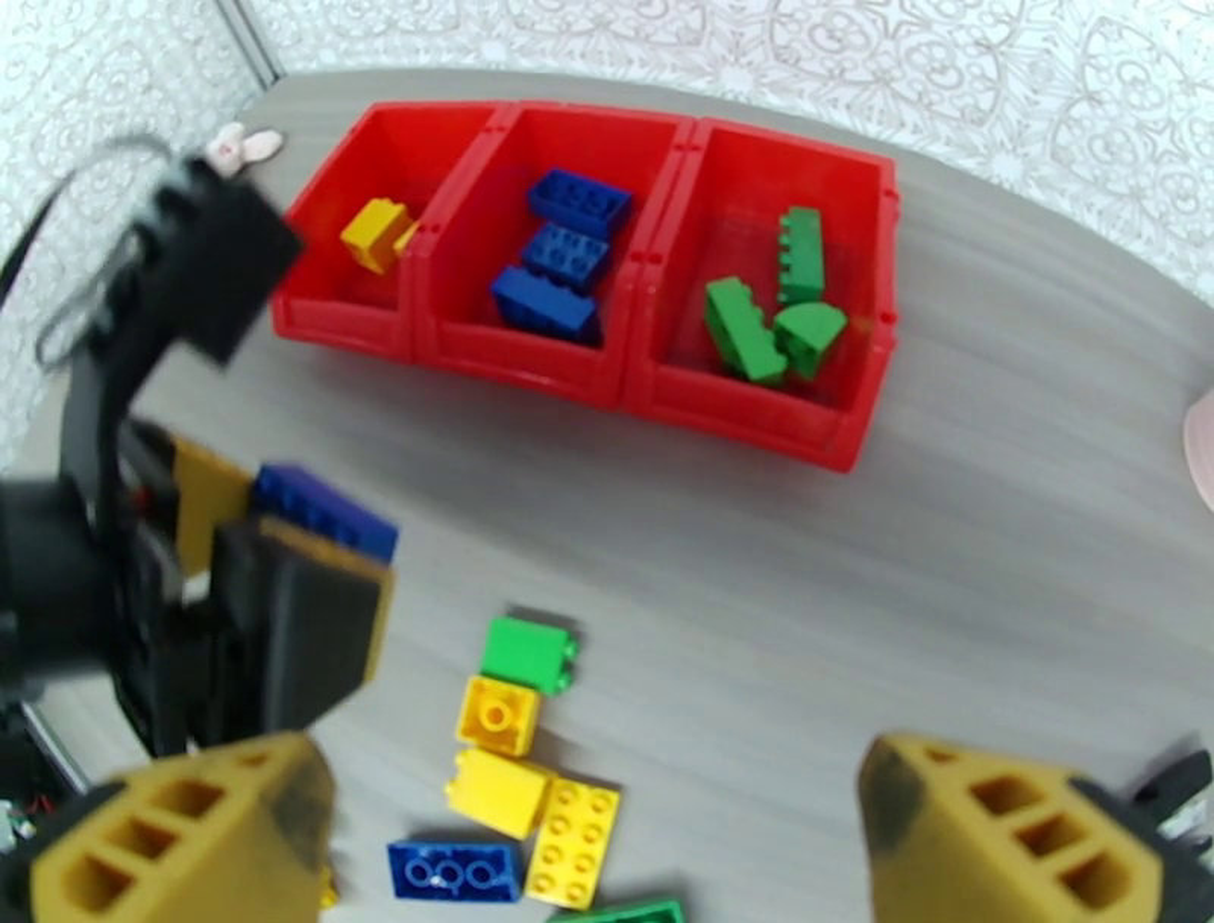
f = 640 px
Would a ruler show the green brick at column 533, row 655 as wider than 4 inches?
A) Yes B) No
B
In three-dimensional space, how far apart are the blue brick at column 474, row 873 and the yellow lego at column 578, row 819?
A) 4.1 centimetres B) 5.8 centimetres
B
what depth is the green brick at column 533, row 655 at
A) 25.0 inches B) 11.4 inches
B
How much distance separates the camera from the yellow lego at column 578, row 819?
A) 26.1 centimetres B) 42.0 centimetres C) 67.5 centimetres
A
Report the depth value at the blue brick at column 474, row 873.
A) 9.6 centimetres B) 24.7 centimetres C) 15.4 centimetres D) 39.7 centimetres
B
